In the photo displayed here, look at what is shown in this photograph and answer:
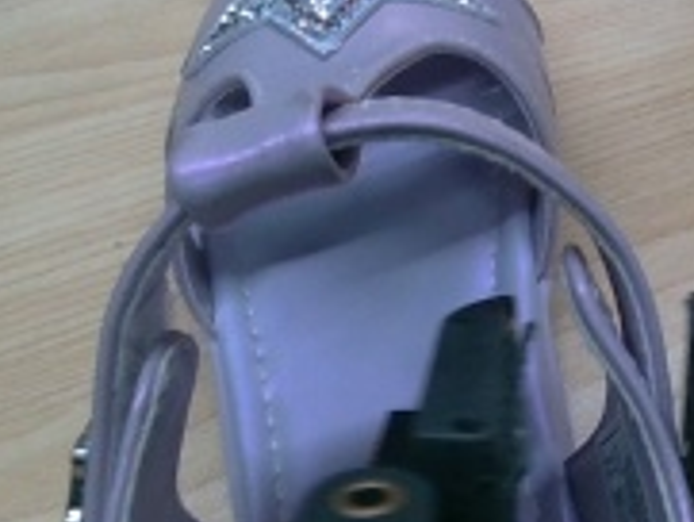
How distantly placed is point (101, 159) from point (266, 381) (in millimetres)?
89

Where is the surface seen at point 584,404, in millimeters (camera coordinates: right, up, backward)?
(38, -23, -128)

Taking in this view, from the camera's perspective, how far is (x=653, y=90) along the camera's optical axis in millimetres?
168

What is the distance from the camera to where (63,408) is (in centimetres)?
16.0

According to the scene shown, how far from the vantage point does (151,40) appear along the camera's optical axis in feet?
0.684

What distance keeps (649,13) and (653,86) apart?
0.022 metres

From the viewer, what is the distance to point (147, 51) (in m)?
0.207

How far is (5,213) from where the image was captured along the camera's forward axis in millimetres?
189

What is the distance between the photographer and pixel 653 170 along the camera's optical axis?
0.157 meters

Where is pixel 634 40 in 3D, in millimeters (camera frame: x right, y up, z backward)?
(63, 48, -176)

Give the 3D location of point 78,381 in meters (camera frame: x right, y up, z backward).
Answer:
(-0.047, -0.022, -0.162)

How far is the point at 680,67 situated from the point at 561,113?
2.8 centimetres

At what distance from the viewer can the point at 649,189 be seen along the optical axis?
0.508ft

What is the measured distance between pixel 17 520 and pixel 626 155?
0.129 m

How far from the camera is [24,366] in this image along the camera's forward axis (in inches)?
6.57

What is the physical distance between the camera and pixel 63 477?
152 millimetres
